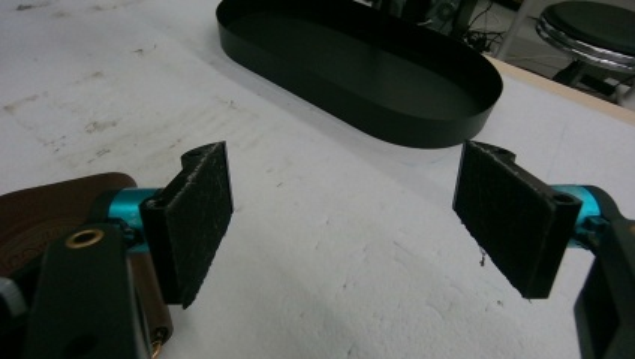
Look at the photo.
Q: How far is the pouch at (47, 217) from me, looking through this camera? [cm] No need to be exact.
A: 16 centimeters, roughly.
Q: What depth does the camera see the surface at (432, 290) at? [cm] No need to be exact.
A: The surface at (432, 290) sits about 18 centimeters away.
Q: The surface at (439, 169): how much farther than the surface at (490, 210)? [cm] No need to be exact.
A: Around 15 centimeters, I think.
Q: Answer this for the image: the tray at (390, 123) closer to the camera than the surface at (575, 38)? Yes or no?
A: Yes.
